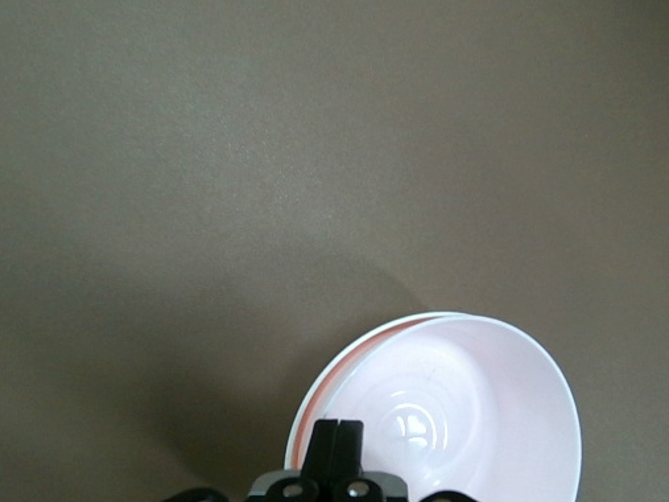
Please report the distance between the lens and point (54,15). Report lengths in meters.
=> 0.215
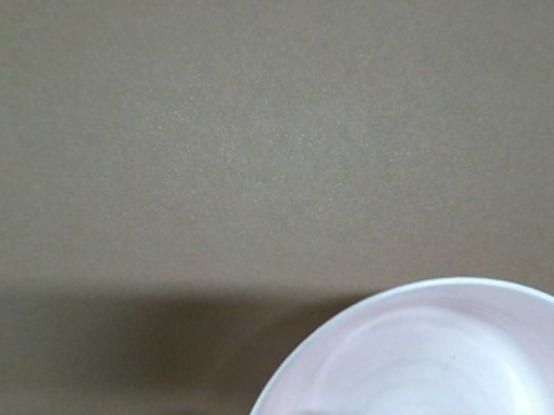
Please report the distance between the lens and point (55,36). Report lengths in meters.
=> 0.185
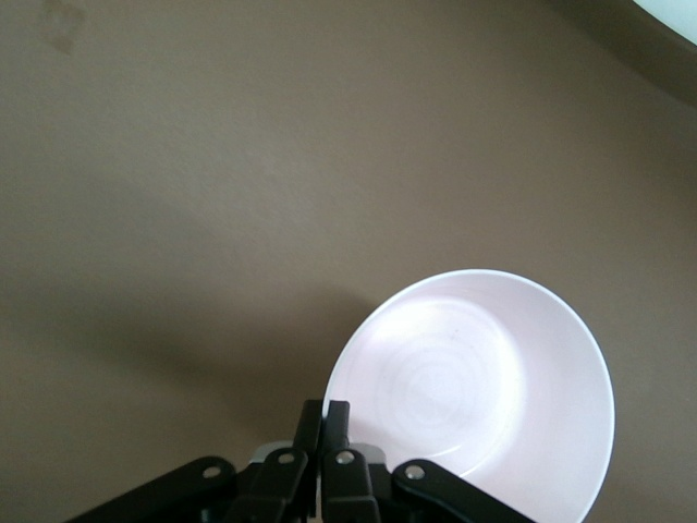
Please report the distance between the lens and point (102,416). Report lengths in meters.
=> 0.271
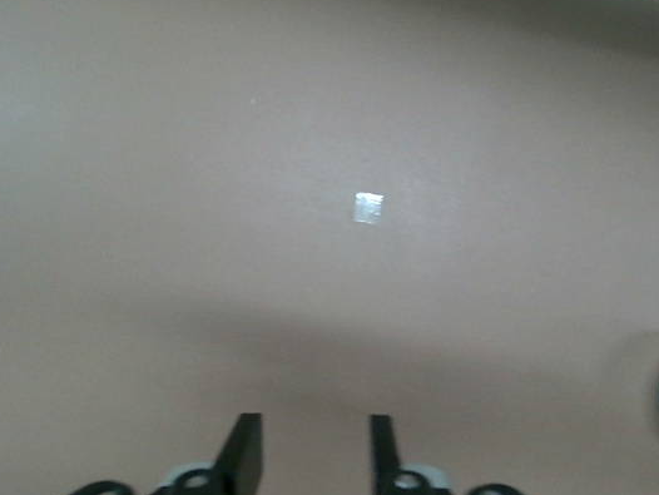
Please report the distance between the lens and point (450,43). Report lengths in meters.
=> 0.483
